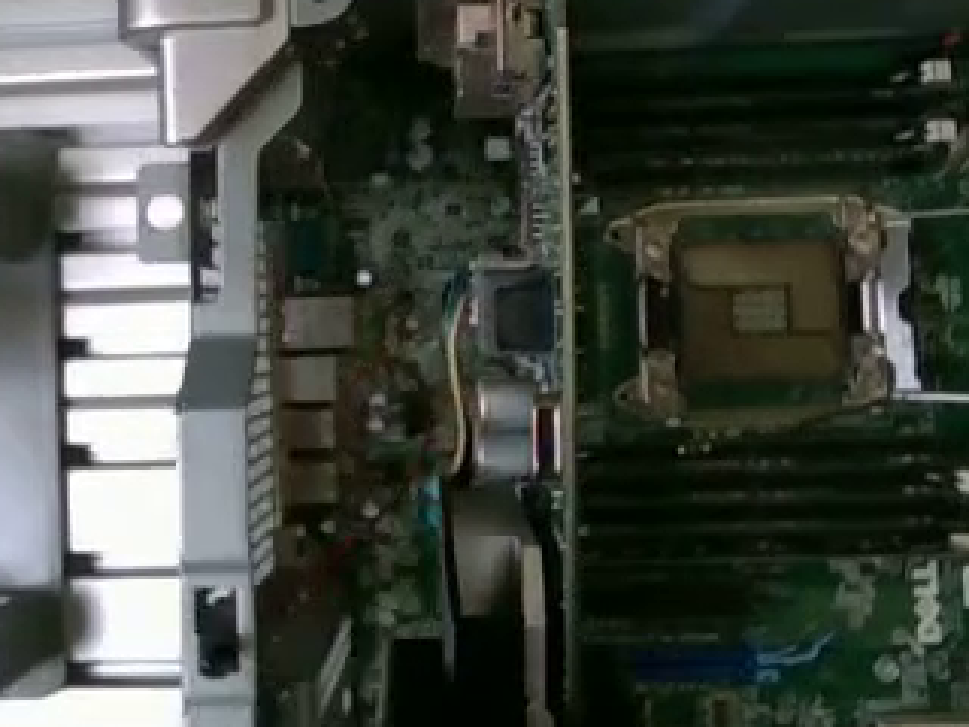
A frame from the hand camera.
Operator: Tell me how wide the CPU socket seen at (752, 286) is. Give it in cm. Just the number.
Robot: 7.9
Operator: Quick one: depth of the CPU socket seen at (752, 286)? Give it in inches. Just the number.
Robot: 16.1
